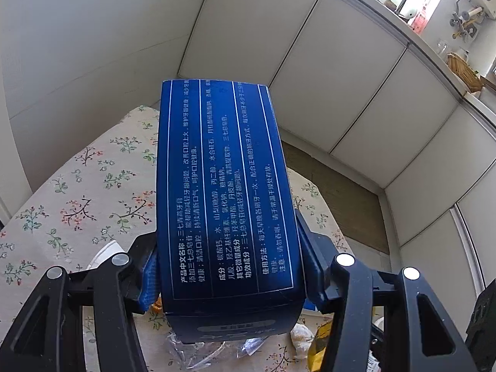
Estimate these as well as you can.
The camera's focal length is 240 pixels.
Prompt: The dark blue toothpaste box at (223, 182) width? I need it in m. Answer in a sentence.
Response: The physical width of the dark blue toothpaste box at (223, 182) comes out to 0.057 metres.

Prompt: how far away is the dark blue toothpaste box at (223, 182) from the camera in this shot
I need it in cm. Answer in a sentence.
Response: The camera is separated from the dark blue toothpaste box at (223, 182) by 9.9 centimetres.

